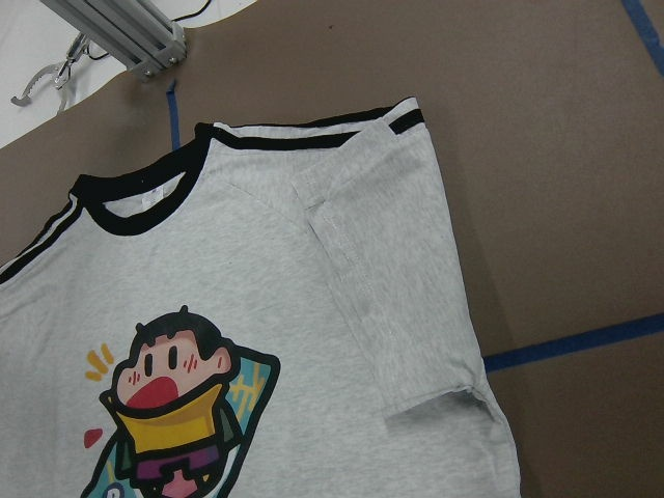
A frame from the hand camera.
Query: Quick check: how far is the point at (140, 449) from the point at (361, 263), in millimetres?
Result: about 244 millimetres
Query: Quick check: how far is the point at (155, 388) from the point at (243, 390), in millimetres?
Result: about 90 millimetres
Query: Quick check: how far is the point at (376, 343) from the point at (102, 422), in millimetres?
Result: about 266 millimetres
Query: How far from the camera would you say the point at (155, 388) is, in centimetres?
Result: about 41.3 centimetres
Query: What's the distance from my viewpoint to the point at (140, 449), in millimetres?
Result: about 401 millimetres
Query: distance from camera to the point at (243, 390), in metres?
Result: about 0.377 metres
